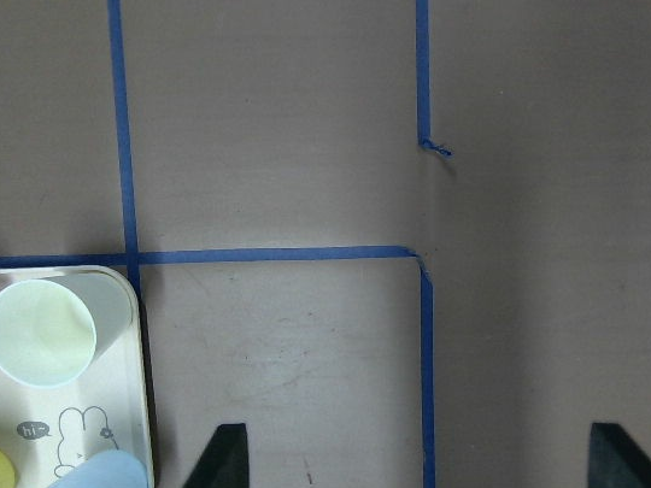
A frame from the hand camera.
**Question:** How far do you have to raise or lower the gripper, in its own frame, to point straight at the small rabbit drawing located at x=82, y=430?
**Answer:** Go 14.7 centimeters down.

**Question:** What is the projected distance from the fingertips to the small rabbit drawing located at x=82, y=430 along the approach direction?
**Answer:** It's 30.1 centimeters.

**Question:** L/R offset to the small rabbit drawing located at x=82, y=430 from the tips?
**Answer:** Best guess: 27.0 centimeters to the left.

